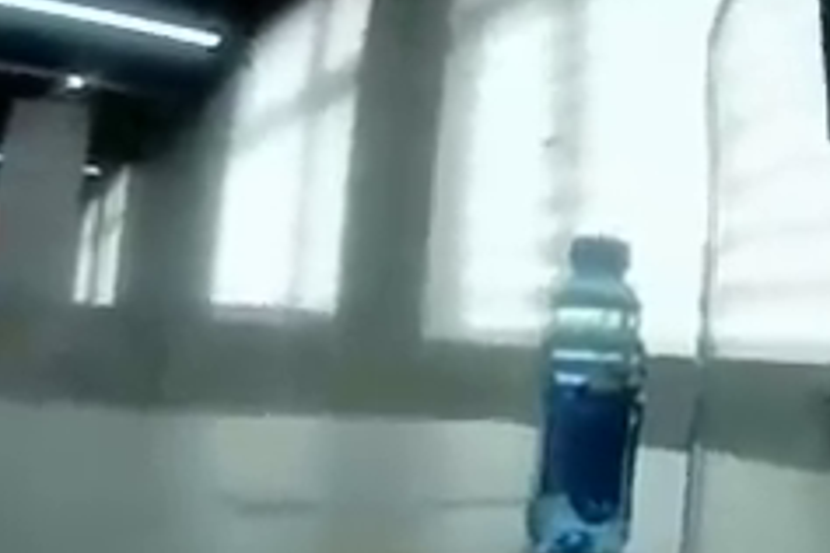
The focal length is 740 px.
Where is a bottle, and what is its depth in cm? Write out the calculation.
Location: (593, 348)
Edge pixels: (546, 394), (643, 403)
Span in pixels = √((643 − 546)² + (403 − 394)²) = 97 px
True span ≈ 6.5 cm
Depth = focal length × true span ÷ span in pixels = 740 × 6.5 ÷ 97 = 49.6 cm
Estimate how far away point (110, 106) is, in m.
5.044
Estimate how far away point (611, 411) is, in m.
0.470
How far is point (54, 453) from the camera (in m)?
0.640
